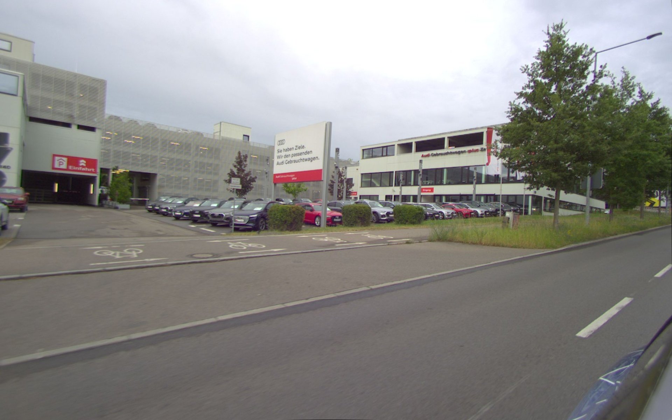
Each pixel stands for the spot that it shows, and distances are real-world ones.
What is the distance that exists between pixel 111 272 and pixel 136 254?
62.3 inches

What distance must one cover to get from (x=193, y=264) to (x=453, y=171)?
6300 cm

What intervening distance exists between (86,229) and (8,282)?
12221mm

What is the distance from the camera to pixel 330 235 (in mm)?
13430

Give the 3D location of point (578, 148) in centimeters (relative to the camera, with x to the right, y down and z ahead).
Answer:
(1177, -262, 1654)

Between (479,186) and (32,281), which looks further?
(479,186)

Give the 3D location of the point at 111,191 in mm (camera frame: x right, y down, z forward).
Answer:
(-29598, -1856, 46654)

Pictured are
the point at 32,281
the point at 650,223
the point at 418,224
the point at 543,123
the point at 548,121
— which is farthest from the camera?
the point at 650,223

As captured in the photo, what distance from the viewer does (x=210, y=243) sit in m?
10.2

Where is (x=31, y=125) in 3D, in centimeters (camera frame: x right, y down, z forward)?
(-3864, -999, 4472)

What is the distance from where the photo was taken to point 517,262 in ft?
32.2

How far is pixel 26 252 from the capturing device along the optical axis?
25.8ft

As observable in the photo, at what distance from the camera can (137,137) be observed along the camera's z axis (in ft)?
172

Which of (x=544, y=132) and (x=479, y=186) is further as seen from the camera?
(x=479, y=186)

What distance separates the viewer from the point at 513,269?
8568mm

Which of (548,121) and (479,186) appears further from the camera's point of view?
(479,186)

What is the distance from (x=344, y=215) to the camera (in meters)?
18.7

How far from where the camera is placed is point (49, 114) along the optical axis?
4572 centimetres

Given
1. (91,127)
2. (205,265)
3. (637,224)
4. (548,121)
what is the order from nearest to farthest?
(205,265)
(548,121)
(637,224)
(91,127)

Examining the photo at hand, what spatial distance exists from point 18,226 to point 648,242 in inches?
1124

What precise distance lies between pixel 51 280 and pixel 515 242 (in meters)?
14.3

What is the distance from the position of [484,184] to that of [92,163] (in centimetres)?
5479

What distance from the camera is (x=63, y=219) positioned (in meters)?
20.3
